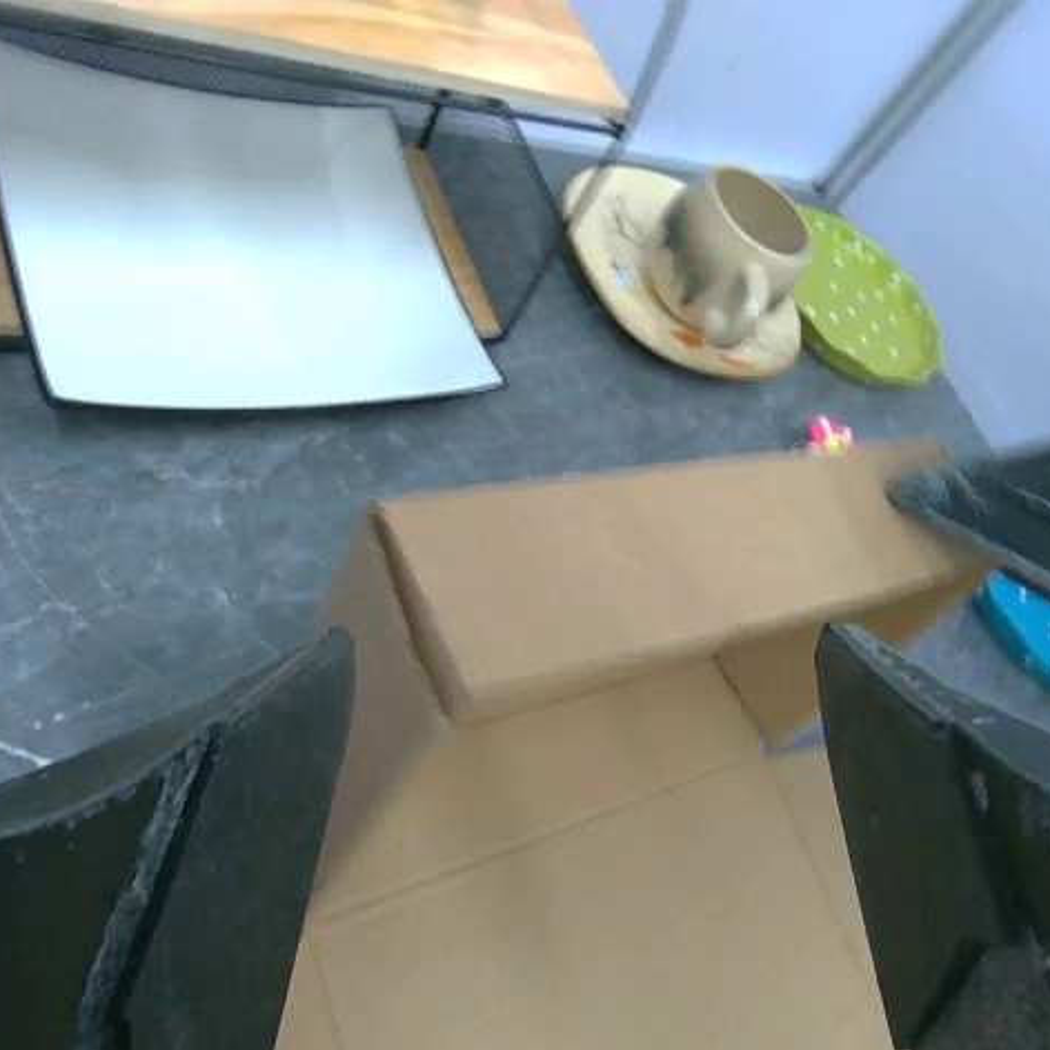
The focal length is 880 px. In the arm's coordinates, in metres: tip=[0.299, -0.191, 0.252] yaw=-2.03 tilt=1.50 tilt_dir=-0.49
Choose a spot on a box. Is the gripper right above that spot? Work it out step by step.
Box: pixel (577, 868)
Spot straight below the gripper: (288, 919)
Offset right in the image ≈ 0.120 m
Offset up in the image ≈ 0.034 m
Image right, in the arm's axes = (cos(yaw), sin(yaw)) = (cos(-2.03), sin(-2.03)) = (-0.443, -0.896)
Image up, in the arm's axes = (-sin(yaw), cos(yaw)) = (0.896, -0.443)
Move = offset right · image right + offset up · image up = 0.120 · (-0.443, -0.896) + 0.034 · (0.896, -0.443) = (-0.023, -0.123) m
New position = tip + move = (0.299, -0.191) + (-0.023, -0.123) = (0.276, -0.314) m
Length of the move = √((-0.023)² + (-0.123)²) = 0.125 m
Lined up (within 0.02 m)? 0.125 ≥ 0.02, so no
